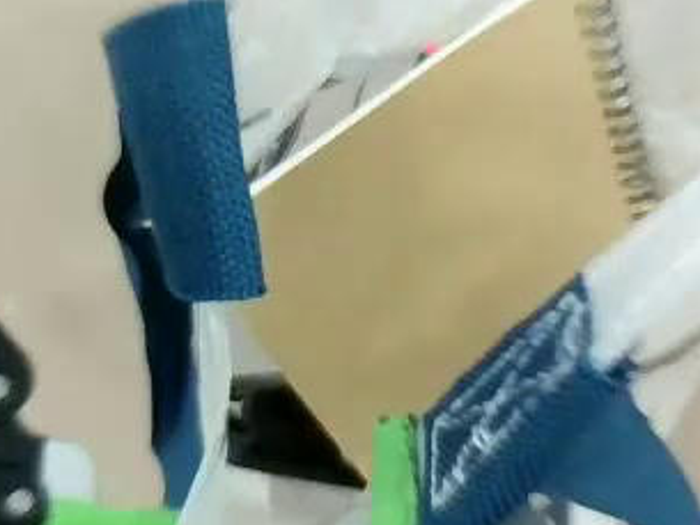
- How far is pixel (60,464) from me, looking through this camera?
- 12.6 centimeters
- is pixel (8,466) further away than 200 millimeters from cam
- no
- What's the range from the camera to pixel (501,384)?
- 11.5 centimeters
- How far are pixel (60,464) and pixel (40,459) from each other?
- 0.6 centimeters
